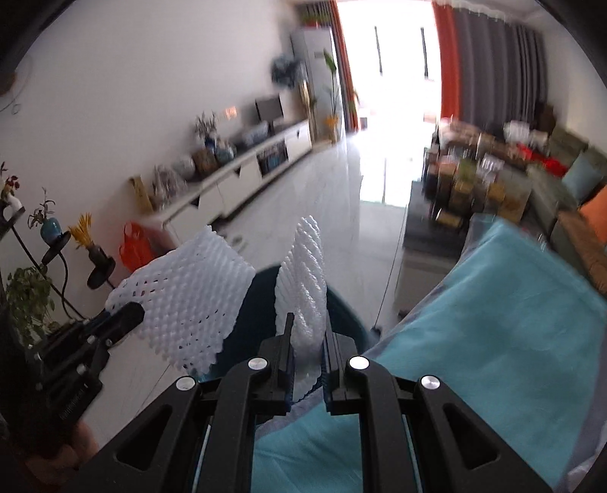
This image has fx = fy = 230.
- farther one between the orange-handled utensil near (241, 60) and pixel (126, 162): not in view
- pixel (216, 167) distance from pixel (373, 170): 1.5 meters
